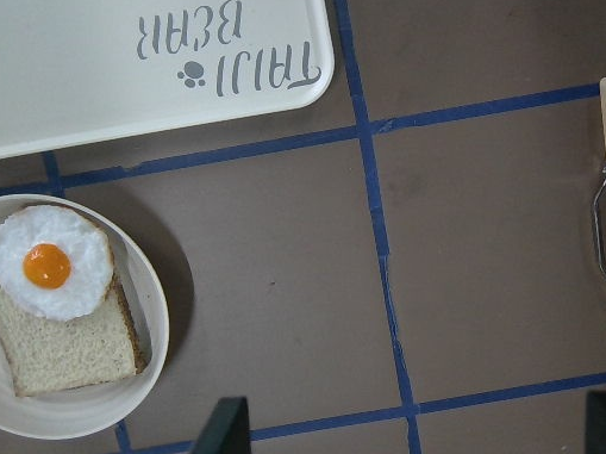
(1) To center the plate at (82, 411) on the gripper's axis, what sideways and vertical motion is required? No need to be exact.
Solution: 25cm left, 13cm down.
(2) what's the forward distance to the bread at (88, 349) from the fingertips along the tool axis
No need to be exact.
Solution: 27cm.
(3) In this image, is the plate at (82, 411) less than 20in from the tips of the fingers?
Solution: Yes.
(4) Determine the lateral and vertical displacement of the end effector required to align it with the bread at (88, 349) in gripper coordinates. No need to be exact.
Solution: 24cm left, 8cm down.
